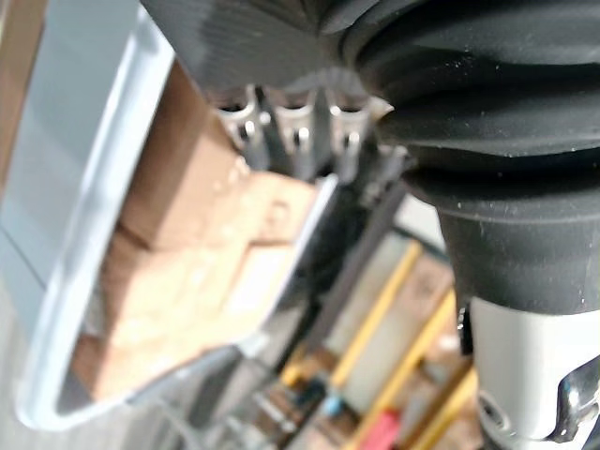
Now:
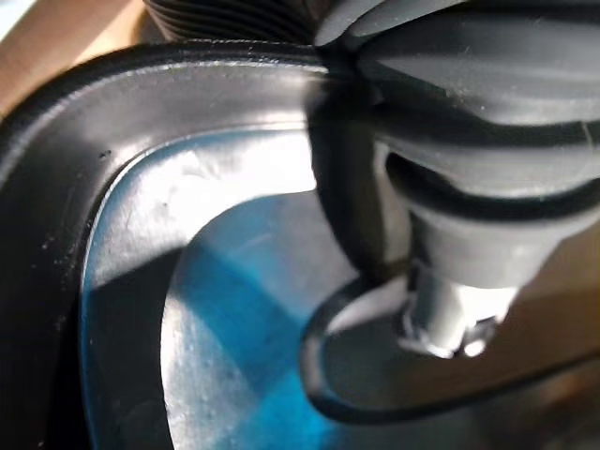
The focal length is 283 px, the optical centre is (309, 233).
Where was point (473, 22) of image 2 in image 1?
on the gripper
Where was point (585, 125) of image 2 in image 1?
out of view
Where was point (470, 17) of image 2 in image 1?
on the gripper
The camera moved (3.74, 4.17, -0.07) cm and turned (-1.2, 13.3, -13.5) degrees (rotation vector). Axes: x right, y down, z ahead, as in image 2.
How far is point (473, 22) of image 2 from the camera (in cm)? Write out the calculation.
Same point in image 1: it moves with the camera, so can't triangulate
Depth by eye ≈ 4.7 cm
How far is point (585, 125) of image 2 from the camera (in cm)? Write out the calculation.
Same point in image 1: out of view, so can't triangulate
Depth by eye ≈ 4.7 cm
